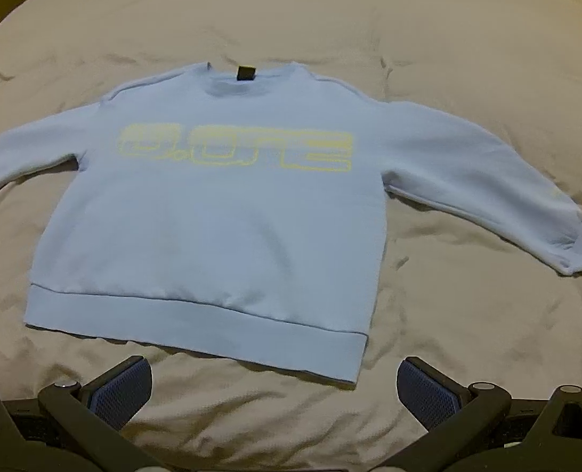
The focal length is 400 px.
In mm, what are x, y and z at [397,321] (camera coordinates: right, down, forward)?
(133, 105, 475)

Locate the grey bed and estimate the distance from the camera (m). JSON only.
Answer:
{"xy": [461, 336], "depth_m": 0.461}

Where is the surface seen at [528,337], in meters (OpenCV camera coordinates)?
(0.320, 0.128, 0.453)

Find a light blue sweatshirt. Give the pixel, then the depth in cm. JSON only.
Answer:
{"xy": [211, 229], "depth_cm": 53.5}

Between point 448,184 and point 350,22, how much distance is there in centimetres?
48.7

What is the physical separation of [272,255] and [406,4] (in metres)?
0.75

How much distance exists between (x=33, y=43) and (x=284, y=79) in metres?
0.71

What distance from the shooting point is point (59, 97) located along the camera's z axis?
686 mm

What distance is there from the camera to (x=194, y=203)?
1.831 ft

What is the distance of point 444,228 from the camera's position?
552 millimetres

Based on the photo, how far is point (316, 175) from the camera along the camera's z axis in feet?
1.94

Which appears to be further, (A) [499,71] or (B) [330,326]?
(A) [499,71]

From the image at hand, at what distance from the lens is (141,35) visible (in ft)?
2.61

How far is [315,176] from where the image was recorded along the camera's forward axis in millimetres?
591

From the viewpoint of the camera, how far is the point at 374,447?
39.6 cm

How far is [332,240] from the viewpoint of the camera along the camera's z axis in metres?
0.53

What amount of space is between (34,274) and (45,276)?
0.064ft

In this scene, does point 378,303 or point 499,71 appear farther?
point 499,71
